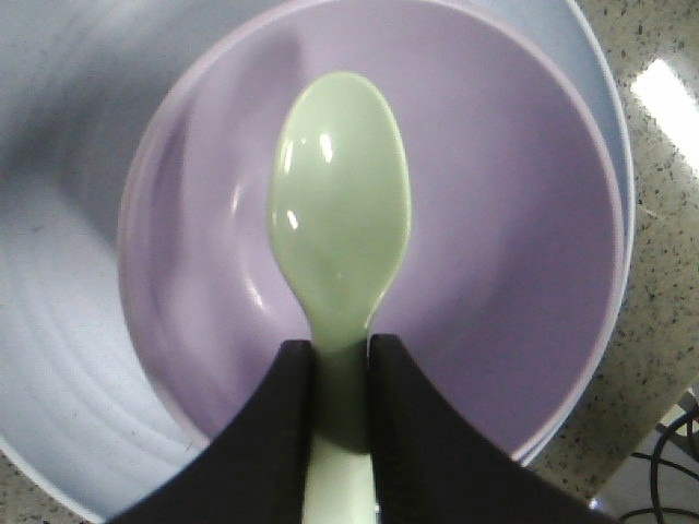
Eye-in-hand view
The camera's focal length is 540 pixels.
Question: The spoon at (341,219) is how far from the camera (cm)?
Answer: Estimated at 11.7 cm.

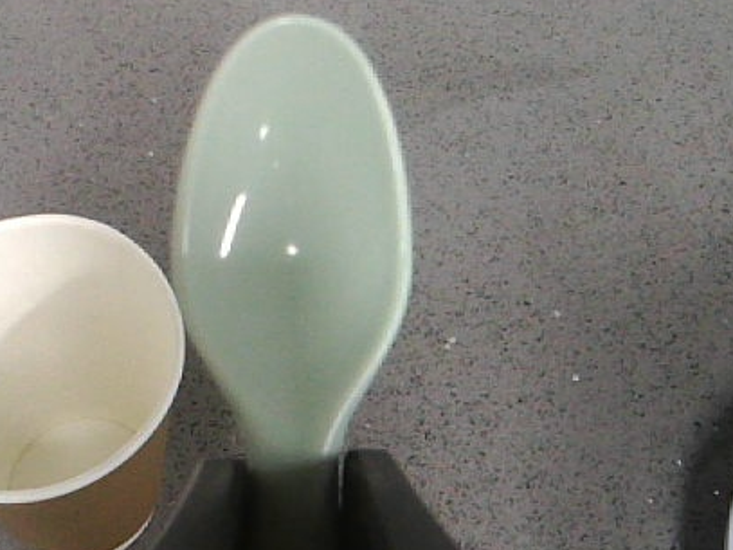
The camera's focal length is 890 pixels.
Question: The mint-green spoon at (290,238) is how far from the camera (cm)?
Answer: Estimated at 12.1 cm.

